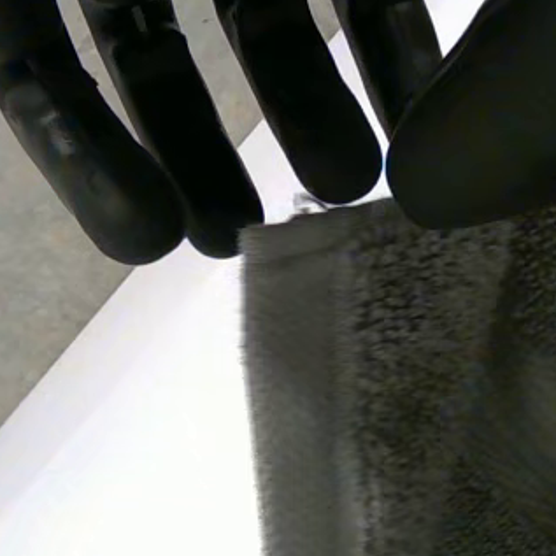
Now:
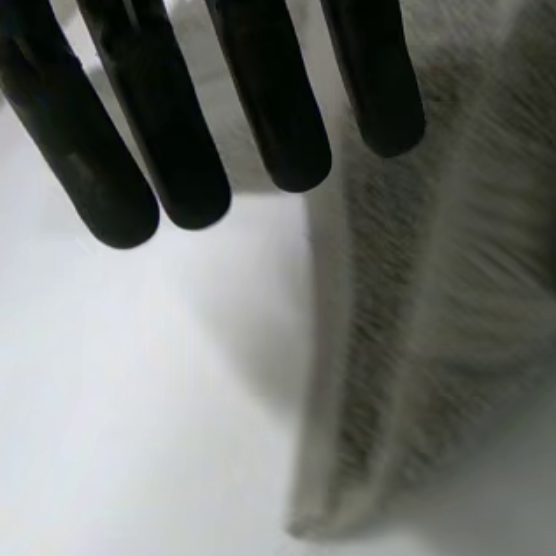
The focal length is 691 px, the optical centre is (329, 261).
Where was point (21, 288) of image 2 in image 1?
[177, 524]
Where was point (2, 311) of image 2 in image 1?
[151, 551]
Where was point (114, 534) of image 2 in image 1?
out of view
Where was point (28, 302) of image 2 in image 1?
[186, 555]
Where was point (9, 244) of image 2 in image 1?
[165, 440]
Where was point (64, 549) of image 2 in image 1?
out of view
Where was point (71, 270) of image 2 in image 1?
[244, 527]
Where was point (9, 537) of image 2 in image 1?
out of view
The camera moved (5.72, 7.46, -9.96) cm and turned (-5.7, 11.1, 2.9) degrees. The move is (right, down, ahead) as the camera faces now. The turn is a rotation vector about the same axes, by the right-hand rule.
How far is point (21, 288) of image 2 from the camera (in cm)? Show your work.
Same point in image 1: (177, 524)
Lens distortion: small
Corrected for the turn = (177, 524) rotated by (5.7, -11.1, -2.9) degrees = (49, 472)
Disparity in y = 472 - 288 = 184 px
Pixels from centre = 472 - 261 = 211 px
Depth = (focal length * move down - pixels from centre * move ahead) / disparity = (691 * 7.46 - 211 * (-9.96)) / 184 = (5154.86 - (-2101.56)) / 184 = 7256.42 / 184 = 39.4 cm
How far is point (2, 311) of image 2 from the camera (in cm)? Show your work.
Same point in image 1: (151, 551)
Lens distortion: small
Corrected for the turn = (151, 551) rotated by (5.7, -11.1, -2.9) degrees = (23, 502)
Disparity in y = 502 - 311 = 191 px
Pixels from centre = 502 - 261 = 241 px
Depth = (focal length * move down - pixels from centre * move ahead) / disparity = (691 * 7.46 - 241 * (-9.96)) / 191 = (5154.86 - (-2400.36)) / 191 = 7555.22 / 191 = 39.6 cm
